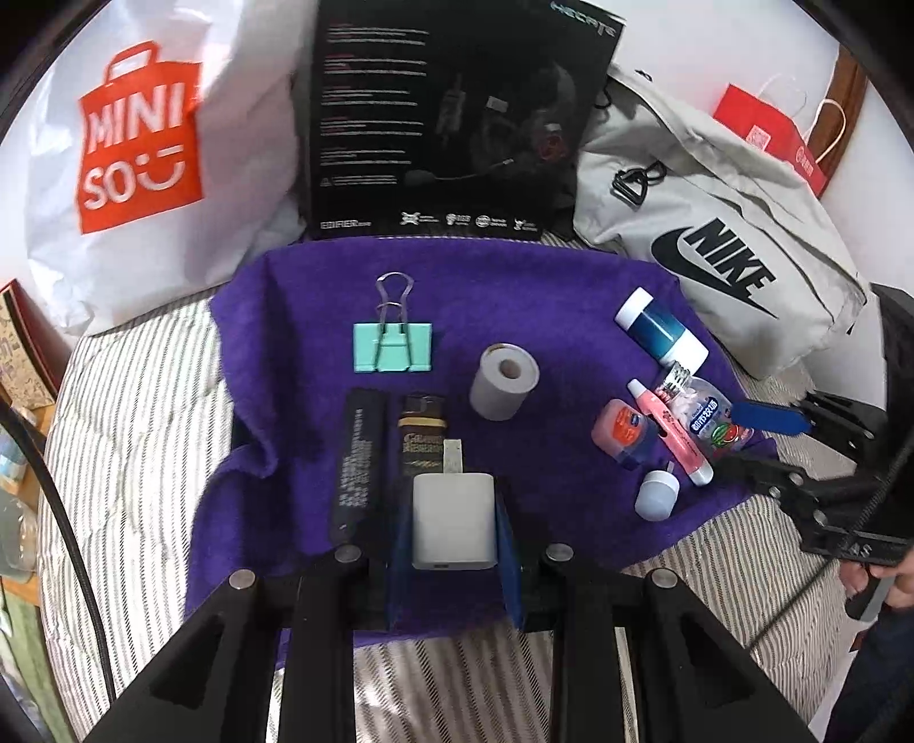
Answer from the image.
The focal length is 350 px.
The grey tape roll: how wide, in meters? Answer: 0.027 m
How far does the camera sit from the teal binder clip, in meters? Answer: 0.185 m
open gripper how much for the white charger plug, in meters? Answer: 0.025 m
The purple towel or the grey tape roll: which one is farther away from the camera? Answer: the purple towel
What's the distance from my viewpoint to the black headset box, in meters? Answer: 0.183 m
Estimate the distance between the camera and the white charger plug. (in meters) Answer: 0.099 m
